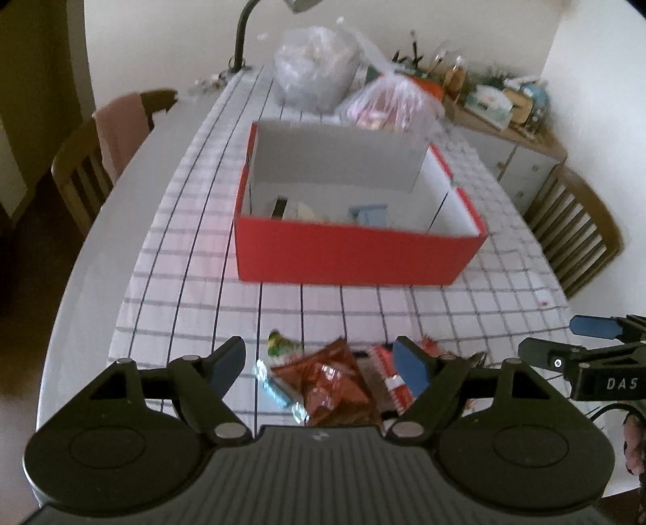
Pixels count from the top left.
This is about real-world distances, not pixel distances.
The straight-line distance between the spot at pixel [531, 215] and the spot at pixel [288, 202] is 45 inches.
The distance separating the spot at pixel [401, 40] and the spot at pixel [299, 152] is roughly 32 inches.
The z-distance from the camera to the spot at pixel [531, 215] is 41 inches.
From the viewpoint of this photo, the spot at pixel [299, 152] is 17 inches away.
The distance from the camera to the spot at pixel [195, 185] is 17 inches.
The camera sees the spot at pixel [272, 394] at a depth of 10 inches.
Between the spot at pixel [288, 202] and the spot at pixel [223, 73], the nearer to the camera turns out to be the spot at pixel [288, 202].
